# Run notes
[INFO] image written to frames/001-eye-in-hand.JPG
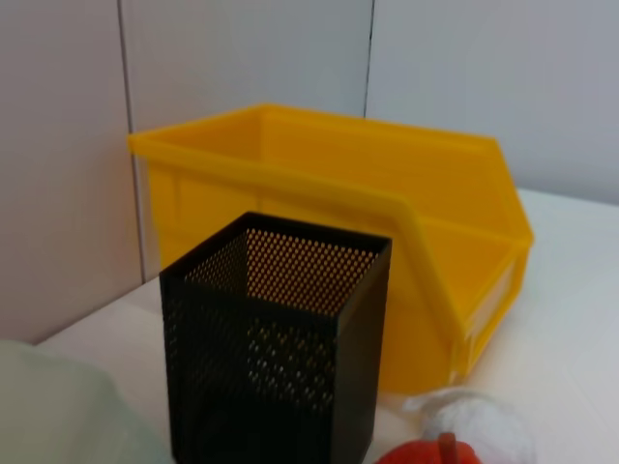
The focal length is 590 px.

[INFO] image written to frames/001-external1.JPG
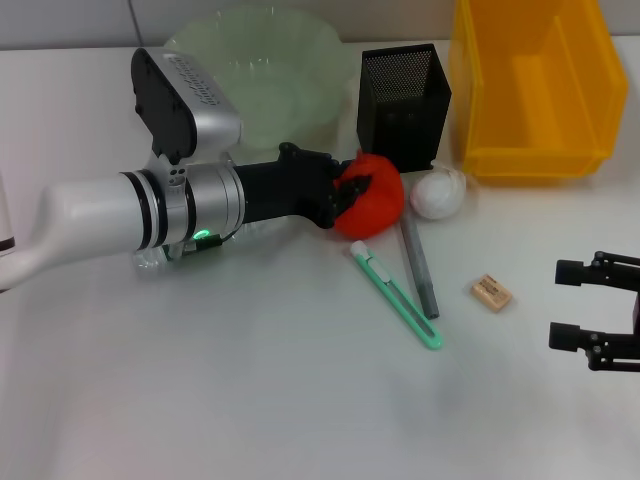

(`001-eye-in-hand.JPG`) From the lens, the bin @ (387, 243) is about 252 mm away.
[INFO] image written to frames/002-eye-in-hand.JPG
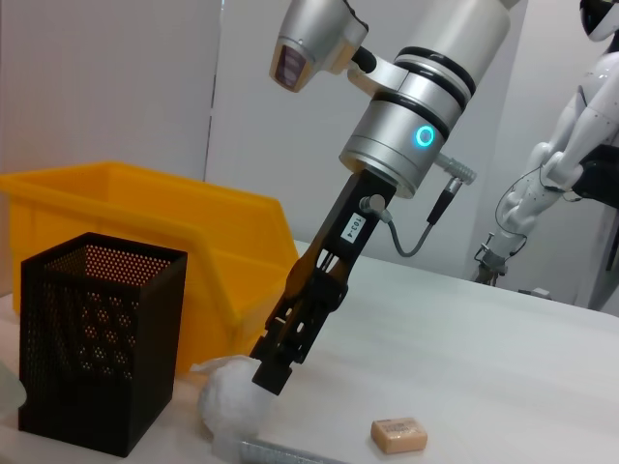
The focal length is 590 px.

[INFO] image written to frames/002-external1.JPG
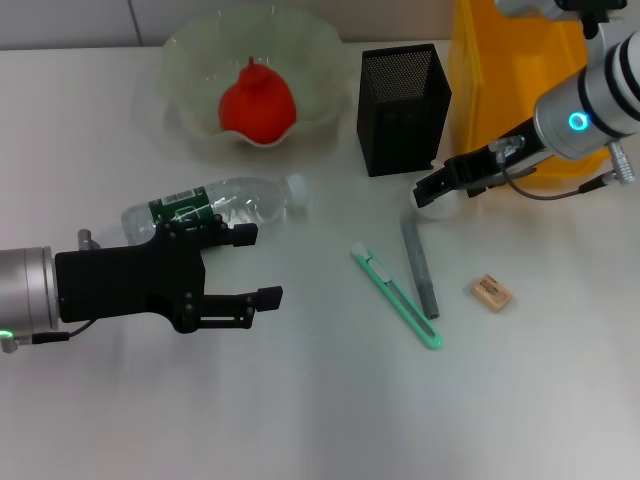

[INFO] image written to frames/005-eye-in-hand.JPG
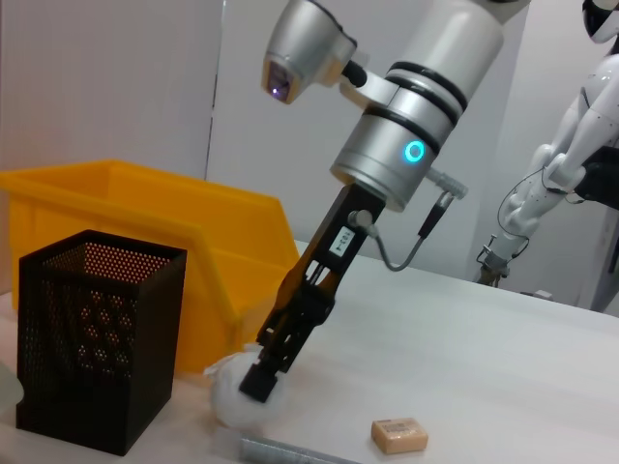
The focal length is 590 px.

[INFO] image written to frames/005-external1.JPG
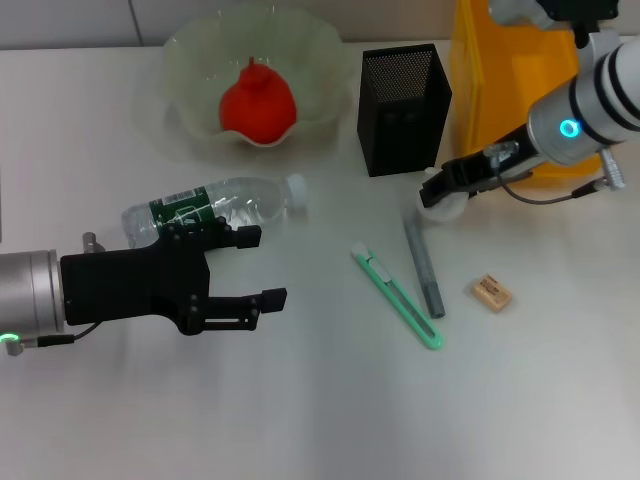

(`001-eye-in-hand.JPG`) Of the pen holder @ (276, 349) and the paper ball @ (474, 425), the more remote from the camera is the paper ball.
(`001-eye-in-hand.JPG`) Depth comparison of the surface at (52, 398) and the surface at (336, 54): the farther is the surface at (336, 54).
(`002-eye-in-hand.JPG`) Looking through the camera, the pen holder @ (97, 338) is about 336 mm away.
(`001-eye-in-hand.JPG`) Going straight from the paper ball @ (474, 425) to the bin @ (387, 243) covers 85 mm.
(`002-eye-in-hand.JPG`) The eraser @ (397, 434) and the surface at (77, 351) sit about 209 mm from each other.
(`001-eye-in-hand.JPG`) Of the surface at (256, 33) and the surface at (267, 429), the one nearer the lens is the surface at (267, 429).
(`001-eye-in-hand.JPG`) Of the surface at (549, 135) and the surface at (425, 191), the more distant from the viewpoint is the surface at (549, 135).
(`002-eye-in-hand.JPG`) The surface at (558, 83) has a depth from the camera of 2275 mm.
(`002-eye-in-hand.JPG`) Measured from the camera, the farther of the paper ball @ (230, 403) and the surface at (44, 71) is the surface at (44, 71).
